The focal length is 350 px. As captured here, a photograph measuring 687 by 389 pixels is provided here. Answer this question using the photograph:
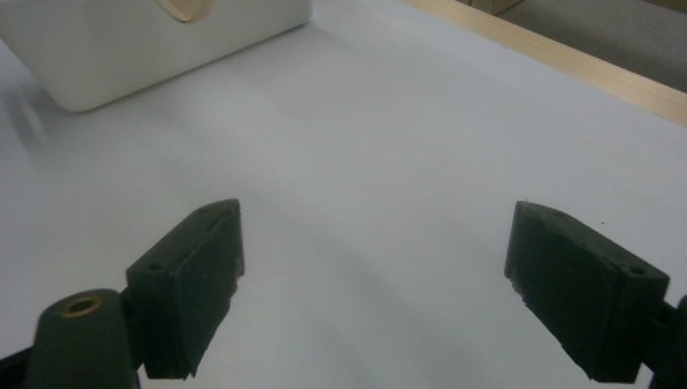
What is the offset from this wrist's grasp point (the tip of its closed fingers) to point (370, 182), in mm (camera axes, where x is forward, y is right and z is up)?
(143, 11, 15)

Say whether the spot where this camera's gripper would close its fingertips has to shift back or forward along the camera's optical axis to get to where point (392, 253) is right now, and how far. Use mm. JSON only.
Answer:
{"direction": "forward", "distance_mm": 107}

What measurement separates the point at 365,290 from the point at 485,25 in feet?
1.294

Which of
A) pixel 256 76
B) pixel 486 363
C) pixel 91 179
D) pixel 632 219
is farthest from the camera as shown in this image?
pixel 256 76

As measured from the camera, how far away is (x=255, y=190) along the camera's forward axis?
25.1 cm

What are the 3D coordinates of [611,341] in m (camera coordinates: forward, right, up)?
(0.066, 0.051, -0.028)

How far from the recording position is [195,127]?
0.960 feet

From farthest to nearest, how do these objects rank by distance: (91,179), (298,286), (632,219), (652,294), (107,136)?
(107,136), (91,179), (632,219), (298,286), (652,294)

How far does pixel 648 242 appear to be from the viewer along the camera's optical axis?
22.3cm

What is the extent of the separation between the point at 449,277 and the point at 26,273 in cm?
25.5

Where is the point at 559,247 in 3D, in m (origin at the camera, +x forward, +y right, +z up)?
(0.078, 0.048, -0.012)

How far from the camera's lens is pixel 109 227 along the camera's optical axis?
0.232 m

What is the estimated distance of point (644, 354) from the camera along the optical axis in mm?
65

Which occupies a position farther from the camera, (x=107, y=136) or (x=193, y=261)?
(x=107, y=136)

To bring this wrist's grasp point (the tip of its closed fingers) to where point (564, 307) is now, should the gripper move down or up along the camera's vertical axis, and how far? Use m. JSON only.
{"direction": "down", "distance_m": 0.018}

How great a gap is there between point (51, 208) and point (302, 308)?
192 millimetres

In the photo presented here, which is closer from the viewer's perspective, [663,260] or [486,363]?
[486,363]

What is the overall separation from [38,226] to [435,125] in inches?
11.68

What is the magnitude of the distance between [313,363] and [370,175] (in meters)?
0.133

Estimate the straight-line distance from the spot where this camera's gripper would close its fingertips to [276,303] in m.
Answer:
0.114

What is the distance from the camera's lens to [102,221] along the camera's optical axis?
23.5cm

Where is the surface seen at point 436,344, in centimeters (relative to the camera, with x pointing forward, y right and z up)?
(18.6, 5.0, -8.0)

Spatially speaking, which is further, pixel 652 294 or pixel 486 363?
pixel 486 363

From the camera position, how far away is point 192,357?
0.068 m

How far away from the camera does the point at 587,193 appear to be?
0.249 meters

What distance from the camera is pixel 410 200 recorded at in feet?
0.808

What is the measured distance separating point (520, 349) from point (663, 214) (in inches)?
5.93
